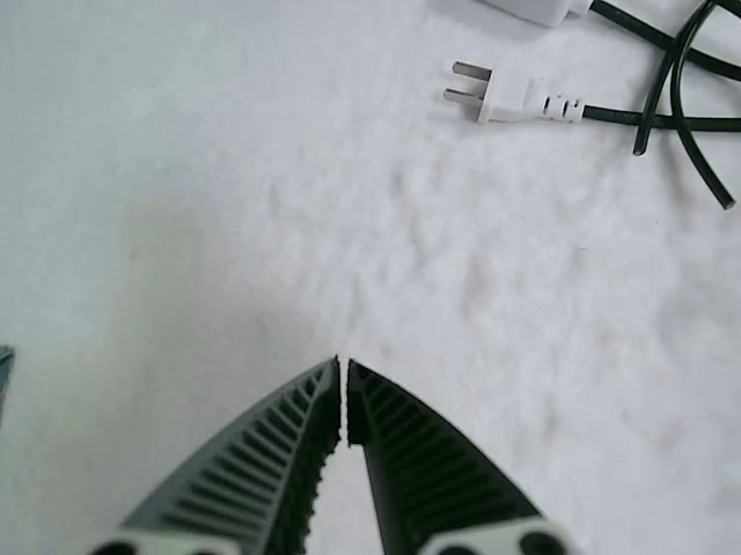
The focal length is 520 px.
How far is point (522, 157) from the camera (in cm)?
19.9
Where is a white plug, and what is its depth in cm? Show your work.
Position in the image: (513, 97)
Opposite edges: (447, 90), (581, 101)
Apparent size = sqrt((581 - 447)^2 + (101 - 90)^2) = 134 px
Real size: about 5.1 cm
Depth = focal length * real size / apparent size = 520 * 5.1 / 134 = 19.8 cm
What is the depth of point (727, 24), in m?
0.20
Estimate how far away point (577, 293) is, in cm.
18.1
